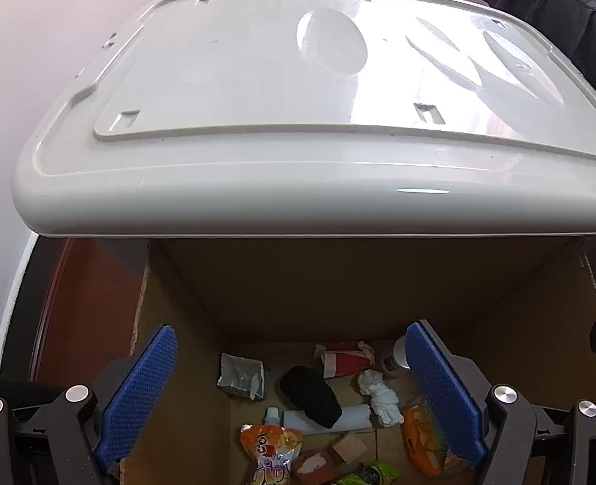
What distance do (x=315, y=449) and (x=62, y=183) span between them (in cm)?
43.0

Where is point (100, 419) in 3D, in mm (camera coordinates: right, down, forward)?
(-49, 44, 63)

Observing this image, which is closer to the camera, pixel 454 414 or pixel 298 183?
pixel 454 414

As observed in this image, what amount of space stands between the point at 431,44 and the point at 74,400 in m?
0.404

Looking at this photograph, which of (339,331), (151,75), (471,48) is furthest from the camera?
(339,331)

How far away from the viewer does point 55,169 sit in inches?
7.54

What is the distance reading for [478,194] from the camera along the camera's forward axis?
17.4 cm

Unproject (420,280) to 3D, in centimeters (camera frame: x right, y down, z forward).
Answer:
(11.1, 3.4, 28.3)

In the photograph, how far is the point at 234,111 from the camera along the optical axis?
8.58 inches

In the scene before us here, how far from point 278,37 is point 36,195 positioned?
26.5 centimetres

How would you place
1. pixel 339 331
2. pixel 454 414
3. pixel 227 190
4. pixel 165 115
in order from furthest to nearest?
pixel 339 331 > pixel 165 115 > pixel 227 190 > pixel 454 414

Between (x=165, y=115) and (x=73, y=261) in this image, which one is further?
(x=73, y=261)

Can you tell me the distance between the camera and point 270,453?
37.2cm

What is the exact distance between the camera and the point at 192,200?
6.78 inches

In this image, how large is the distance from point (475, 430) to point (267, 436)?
0.398 m

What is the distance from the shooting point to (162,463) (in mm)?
190

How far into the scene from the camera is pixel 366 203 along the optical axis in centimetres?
17.4

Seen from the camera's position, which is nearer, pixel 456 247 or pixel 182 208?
pixel 182 208

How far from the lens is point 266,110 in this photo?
0.716ft

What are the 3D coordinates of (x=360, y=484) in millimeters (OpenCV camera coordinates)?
(80, 304, 331)

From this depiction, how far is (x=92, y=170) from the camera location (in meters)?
0.189

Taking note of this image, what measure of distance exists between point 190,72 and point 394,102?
0.174m

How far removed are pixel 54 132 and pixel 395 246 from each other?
0.297 meters
